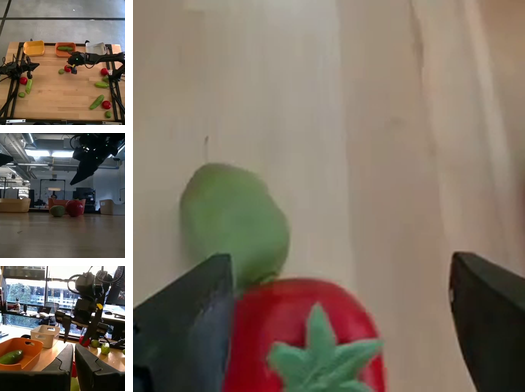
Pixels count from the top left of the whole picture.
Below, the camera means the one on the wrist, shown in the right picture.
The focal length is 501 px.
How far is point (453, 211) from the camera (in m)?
0.26
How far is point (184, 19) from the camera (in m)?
0.29
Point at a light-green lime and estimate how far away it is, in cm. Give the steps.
Pixel: (236, 221)
Edges: (180, 197), (288, 252)
Apparent size = sqrt((288 - 180)^2 + (252 - 197)^2) = 121 px
Real size: about 5.2 cm
Distance from the camera = focal length * real size / apparent size = 501 * 5.2 / 121 = 21.5 cm
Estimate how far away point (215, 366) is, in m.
0.09
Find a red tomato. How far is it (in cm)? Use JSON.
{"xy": [300, 366], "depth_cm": 16.0}
